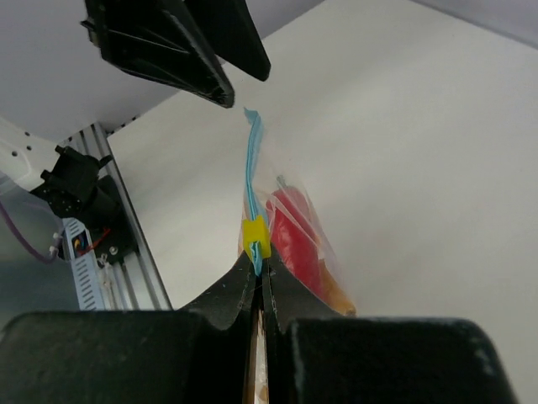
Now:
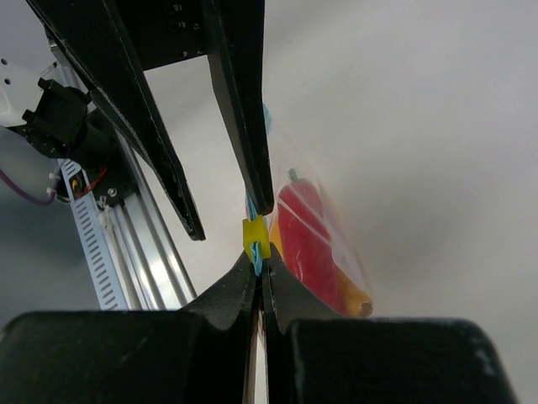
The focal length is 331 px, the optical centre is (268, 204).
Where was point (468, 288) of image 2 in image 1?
hidden
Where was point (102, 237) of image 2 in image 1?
[100, 293]
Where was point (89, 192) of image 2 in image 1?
[90, 250]
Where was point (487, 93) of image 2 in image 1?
[443, 171]
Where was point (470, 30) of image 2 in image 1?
[425, 123]
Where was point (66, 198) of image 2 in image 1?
[66, 258]
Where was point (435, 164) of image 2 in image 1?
[404, 228]
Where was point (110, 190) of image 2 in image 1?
[111, 248]
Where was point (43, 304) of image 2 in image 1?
hidden
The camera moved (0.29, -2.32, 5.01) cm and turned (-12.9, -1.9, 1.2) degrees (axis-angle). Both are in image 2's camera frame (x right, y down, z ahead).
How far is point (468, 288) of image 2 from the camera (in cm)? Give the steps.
Match in image 1: hidden, so can't triangulate
Depth by eye ≈ 32.2 cm
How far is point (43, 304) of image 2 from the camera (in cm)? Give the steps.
Match in image 1: hidden, so can't triangulate
Depth by eye ≈ 47.8 cm
